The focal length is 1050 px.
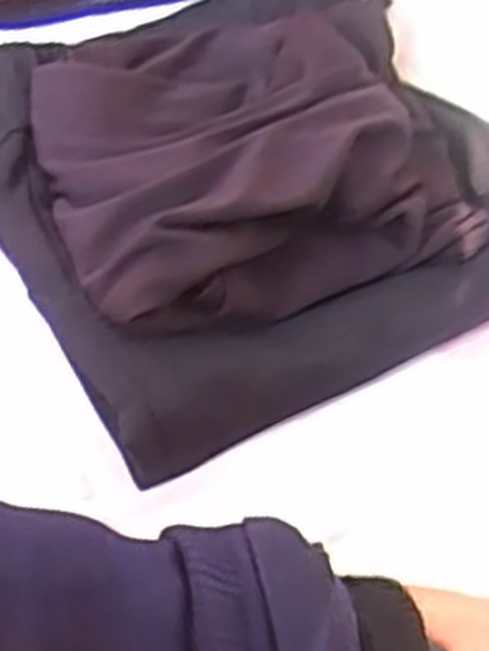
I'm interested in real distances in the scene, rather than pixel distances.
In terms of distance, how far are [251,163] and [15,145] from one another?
12.1 centimetres

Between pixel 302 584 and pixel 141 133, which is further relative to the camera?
pixel 141 133

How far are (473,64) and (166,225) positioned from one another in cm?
30.7

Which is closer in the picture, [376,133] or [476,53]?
[376,133]

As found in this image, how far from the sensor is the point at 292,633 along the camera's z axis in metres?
0.282

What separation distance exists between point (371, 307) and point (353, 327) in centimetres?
1.4

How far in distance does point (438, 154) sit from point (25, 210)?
0.208m

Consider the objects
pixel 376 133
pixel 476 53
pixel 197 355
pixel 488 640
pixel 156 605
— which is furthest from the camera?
pixel 476 53

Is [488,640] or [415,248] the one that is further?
[415,248]

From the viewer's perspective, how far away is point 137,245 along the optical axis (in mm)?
449

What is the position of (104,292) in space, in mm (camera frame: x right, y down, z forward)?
(-60, -14, 446)

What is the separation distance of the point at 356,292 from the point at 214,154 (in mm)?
90

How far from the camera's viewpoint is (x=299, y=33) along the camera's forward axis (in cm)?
55.3

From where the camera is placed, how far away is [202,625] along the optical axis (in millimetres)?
276

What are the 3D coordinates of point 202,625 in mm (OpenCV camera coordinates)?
(-11, 81, 276)

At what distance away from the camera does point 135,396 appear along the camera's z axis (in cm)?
43.9

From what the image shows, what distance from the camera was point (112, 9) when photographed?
577mm

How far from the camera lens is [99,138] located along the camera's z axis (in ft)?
1.605

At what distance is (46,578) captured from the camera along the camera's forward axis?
26.4 centimetres

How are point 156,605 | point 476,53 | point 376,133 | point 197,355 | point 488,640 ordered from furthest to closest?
1. point 476,53
2. point 376,133
3. point 197,355
4. point 488,640
5. point 156,605

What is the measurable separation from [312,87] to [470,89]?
181 mm

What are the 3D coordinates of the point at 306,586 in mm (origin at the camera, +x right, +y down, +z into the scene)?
(18, 74, 295)

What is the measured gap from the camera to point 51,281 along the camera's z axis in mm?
463
